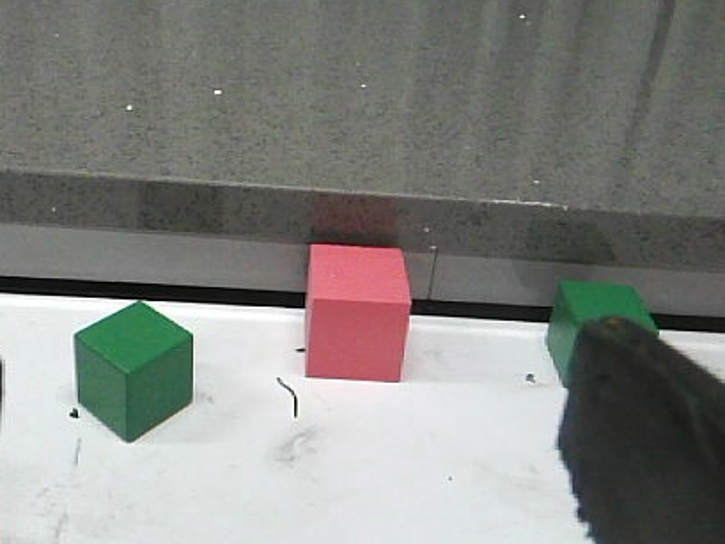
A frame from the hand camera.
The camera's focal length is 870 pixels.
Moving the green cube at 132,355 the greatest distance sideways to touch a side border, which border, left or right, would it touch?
Right.

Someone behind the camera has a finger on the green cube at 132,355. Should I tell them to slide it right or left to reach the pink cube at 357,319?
Right.

